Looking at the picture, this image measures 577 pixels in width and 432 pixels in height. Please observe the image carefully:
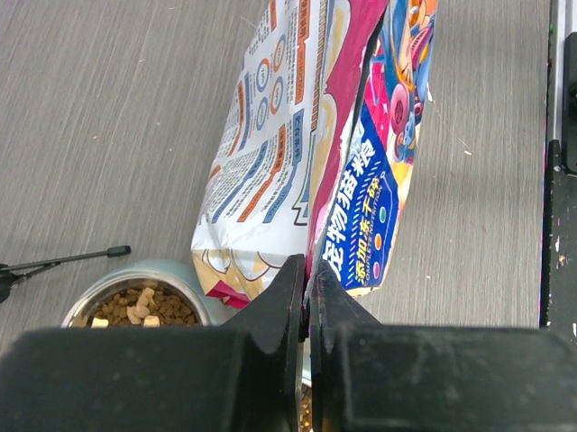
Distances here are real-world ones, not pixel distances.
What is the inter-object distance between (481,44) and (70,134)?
515 millimetres

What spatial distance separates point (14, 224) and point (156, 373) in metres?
0.480

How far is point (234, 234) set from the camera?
0.224 meters

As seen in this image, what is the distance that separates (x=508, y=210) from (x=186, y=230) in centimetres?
36.7

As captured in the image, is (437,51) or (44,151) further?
(437,51)

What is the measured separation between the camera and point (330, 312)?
0.089 metres

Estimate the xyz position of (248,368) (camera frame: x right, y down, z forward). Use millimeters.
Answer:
(-4, 15, 38)

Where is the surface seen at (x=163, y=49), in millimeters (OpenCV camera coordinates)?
(-150, -201, 479)

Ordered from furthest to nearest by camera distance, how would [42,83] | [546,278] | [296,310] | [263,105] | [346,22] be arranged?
[42,83], [546,278], [263,105], [346,22], [296,310]

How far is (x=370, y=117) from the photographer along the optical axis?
21.8 centimetres

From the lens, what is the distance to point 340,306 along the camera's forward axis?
94 millimetres

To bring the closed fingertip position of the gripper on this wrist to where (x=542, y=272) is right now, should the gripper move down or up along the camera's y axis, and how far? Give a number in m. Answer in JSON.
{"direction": "down", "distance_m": 0.045}

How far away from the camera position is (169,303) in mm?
374

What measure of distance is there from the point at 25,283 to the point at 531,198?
56.2cm

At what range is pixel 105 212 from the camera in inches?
16.88

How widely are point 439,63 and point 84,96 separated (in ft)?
1.414

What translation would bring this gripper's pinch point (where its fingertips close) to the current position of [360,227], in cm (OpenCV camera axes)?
(3.9, -1.2, 9.0)

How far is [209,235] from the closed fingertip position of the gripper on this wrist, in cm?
11.8

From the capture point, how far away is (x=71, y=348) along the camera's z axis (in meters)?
0.034

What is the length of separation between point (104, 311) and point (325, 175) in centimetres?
30.6

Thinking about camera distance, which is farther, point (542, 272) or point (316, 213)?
point (542, 272)

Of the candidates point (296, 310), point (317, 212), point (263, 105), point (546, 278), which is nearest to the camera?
point (296, 310)

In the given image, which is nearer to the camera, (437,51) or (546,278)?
(546,278)

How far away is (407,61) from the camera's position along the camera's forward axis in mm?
253

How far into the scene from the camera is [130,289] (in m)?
0.374

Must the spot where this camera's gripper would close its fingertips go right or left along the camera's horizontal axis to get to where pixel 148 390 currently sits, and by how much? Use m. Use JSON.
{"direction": "left", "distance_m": 0.017}

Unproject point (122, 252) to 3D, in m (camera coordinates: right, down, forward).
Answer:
(-0.170, 0.037, 0.409)
